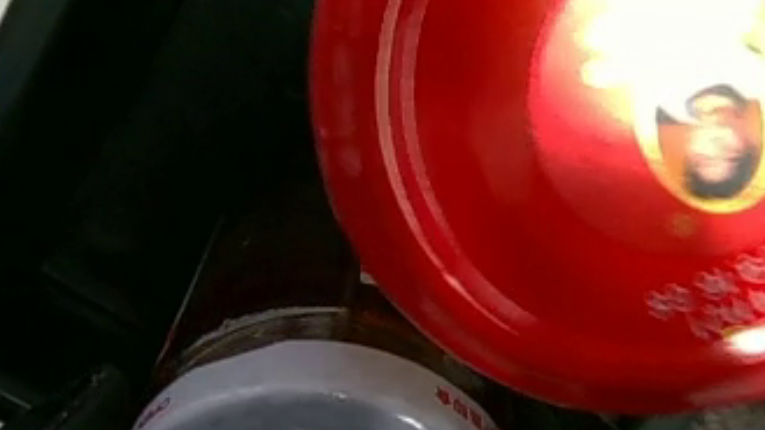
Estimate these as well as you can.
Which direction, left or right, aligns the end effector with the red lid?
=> Right, no doubt.
